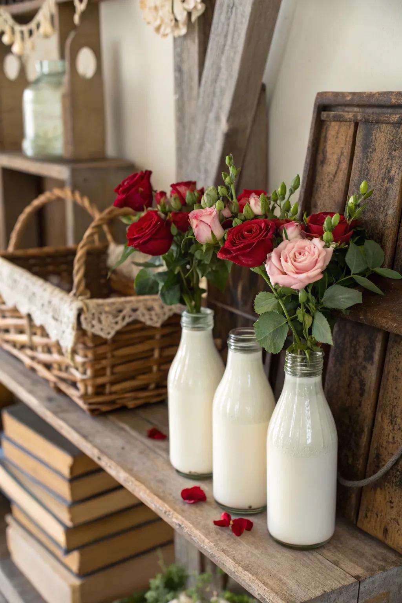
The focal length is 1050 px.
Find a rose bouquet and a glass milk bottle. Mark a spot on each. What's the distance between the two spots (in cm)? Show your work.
Rose bouquet: at (172, 239), depth ≈ 122.0 cm
Glass milk bottle: at (302, 458), depth ≈ 110.0 cm
Gap across the image ≈ 27.4 cm
Depth gap = 122.0 - 110.0 = 12.0 cm
Straight-line distance = √(gap across the image² + depth gap²) = √(27.4² + 12.0²) = 29.9 cm
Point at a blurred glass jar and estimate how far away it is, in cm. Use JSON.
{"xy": [44, 111], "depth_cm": 189.7}
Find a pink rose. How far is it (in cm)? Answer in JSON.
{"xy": [298, 262], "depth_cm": 104.0}
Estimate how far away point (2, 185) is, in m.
2.15
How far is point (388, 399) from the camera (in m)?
1.13
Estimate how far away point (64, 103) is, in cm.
183.5
